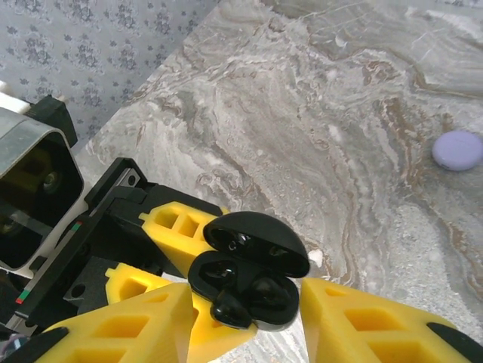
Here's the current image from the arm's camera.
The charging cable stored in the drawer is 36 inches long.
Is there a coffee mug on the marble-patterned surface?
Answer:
No, there is no coffee mug on the surface.
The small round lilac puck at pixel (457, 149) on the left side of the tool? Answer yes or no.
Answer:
no
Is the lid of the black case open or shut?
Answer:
The lid of the black case is open.
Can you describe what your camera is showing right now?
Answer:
I see a grey and brown marble-patterned surface with a small round lilac object on the right. Yellow gripper fingers surround a black earbud case near the bottom, and there is more black and silver gripper hardware on the left. A grey floral pattern shows in the top left corner.
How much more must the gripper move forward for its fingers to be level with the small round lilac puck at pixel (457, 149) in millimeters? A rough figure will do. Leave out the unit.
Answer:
250
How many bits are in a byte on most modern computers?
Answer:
Eight bits
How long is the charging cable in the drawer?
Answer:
36 inches
